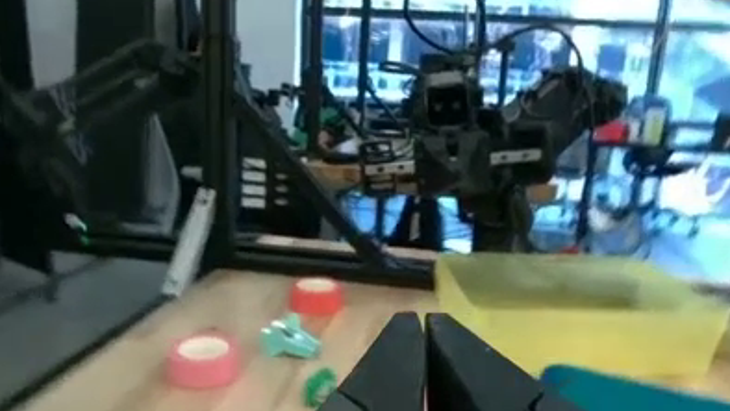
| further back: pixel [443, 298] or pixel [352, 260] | Pixel [352, 260]. |
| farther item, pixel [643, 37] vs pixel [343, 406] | Pixel [643, 37]. |
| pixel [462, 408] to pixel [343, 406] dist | 1.7 cm. |
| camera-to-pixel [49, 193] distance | 85.0 cm. |
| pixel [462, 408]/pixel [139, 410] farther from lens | Pixel [139, 410]. |
